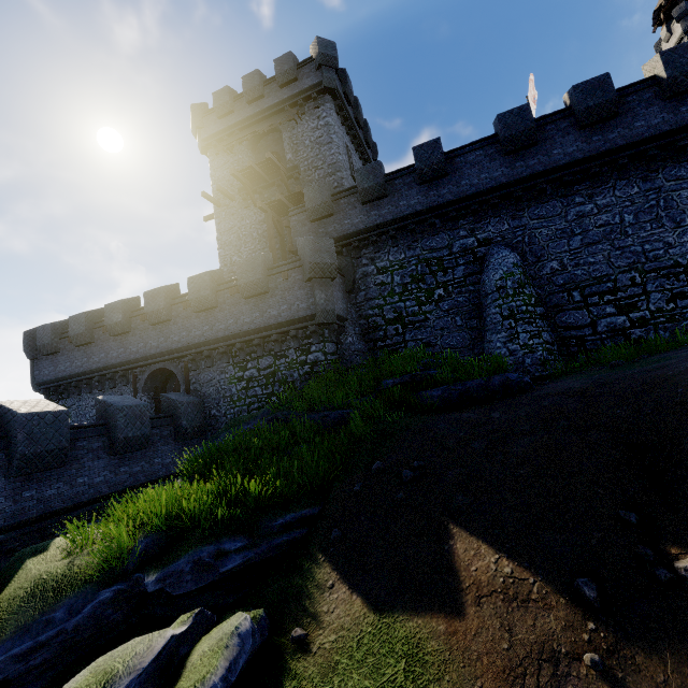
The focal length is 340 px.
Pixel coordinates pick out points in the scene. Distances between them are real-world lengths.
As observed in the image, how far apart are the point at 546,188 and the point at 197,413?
62.3ft

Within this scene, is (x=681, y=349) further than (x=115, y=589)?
Yes

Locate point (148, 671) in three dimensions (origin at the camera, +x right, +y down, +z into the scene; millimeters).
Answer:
(-2132, 3578, 3760)

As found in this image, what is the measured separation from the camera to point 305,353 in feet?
51.9

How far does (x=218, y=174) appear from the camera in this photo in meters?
24.7

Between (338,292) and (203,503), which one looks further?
(338,292)

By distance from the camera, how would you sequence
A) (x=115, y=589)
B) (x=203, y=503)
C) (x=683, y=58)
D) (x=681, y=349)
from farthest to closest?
1. (x=683, y=58)
2. (x=681, y=349)
3. (x=203, y=503)
4. (x=115, y=589)

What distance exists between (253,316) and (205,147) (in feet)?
54.6

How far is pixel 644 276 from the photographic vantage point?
1394cm

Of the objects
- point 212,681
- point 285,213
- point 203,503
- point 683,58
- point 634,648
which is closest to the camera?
point 212,681

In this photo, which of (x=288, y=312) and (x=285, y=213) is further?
(x=285, y=213)

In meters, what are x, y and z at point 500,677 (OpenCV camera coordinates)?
(1.81, 3.86, 3.98)

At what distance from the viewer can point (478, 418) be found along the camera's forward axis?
29.1 ft

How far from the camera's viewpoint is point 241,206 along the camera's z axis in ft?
77.8

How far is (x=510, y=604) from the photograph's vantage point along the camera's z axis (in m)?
4.64

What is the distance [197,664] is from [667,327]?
58.5ft

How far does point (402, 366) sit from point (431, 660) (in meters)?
8.09

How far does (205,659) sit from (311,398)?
8.97 m

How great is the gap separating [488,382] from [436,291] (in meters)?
7.14

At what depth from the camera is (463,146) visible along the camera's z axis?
54.1 ft

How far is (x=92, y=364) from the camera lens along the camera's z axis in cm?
2002

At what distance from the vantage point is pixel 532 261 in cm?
1542

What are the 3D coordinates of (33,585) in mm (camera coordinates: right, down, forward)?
(-5536, 4308, 6141)
